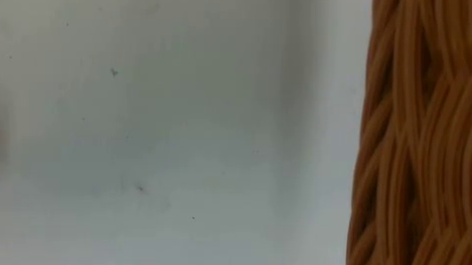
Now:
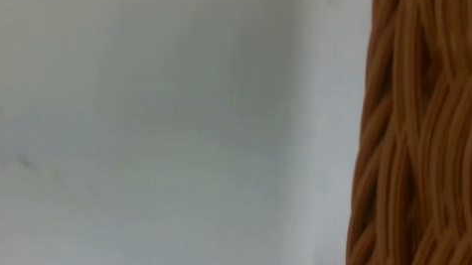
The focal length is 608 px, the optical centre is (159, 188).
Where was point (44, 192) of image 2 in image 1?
[154, 219]
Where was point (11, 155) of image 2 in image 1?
[132, 184]
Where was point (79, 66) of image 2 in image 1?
[199, 110]
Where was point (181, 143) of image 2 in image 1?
[275, 186]
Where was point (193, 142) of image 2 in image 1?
[286, 186]
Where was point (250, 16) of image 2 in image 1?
[349, 76]
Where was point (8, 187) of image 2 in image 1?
[126, 212]
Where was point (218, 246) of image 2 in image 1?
out of view
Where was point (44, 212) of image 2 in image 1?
[152, 238]
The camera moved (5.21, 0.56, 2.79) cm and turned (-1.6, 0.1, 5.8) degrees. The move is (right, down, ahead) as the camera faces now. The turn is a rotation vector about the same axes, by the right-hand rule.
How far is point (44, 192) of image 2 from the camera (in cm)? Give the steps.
In image 1: (154, 219)
Lens distortion: small
With the camera's turn undone = (154, 219) rotated by (1.6, -0.1, -5.8) degrees = (155, 202)
Disparity in x = 155 − 44 = 111 px
Pixels from centre = 155 − 159 = -4 px
Depth = (focal length × move right − pixels from centre × move ahead) / disparity = (608 × 5.21 − (-4) × 2.79) / 111 = (3167.68 − (-11.16)) / 111 = 3178.84 / 111 = 28.6 cm
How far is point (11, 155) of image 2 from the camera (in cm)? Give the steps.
In image 1: (132, 184)
Lens distortion: small
With the camera's turn undone = (132, 184) rotated by (1.6, -0.1, -5.8) degrees = (130, 170)
Disparity in x = 130 − 11 = 119 px
Pixels from centre = 130 − 159 = -29 px
Depth = (focal length × move right − pixels from centre × move ahead) / disparity = (608 × 5.21 − (-29) × 2.79) / 119 = (3167.68 − (-80.91)) / 119 = 3248.59 / 119 = 27.3 cm
